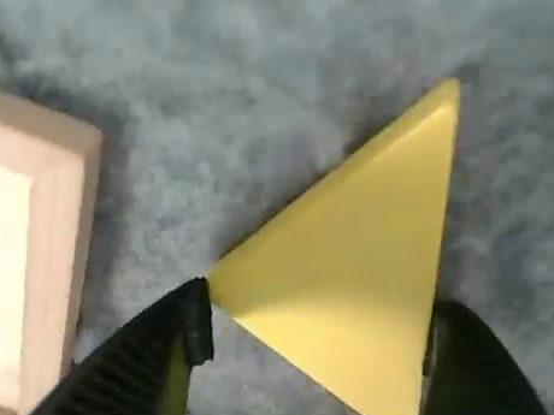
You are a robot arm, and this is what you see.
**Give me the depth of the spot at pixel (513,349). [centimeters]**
12.0 cm.

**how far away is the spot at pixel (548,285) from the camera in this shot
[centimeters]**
10.8 cm.

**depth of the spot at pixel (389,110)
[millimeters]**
90 mm.

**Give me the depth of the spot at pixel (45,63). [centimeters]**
9.3 cm.

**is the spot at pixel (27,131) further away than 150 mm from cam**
No.

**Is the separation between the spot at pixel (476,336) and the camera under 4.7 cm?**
No.

